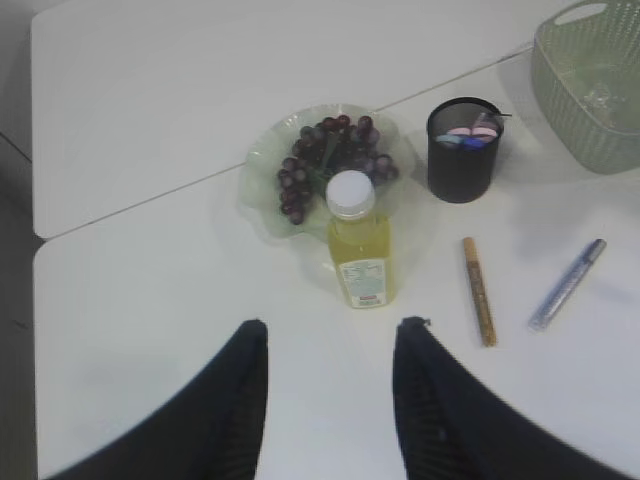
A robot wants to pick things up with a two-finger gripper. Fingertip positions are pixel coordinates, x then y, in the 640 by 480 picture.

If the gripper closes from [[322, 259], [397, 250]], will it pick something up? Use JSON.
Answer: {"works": false, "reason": "misses"}

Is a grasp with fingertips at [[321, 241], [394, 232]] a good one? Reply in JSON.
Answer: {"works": false, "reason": "slips"}

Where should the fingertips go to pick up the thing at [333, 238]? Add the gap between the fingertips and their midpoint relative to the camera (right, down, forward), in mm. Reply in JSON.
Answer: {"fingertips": [[323, 232], [390, 200]], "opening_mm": 65, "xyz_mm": [32, -7, 430]}

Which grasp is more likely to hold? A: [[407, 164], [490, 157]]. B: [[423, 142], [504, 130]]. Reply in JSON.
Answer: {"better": "B", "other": "finger_hits_object"}

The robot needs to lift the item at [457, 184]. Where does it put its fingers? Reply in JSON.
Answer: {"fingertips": [[423, 132], [504, 136]]}

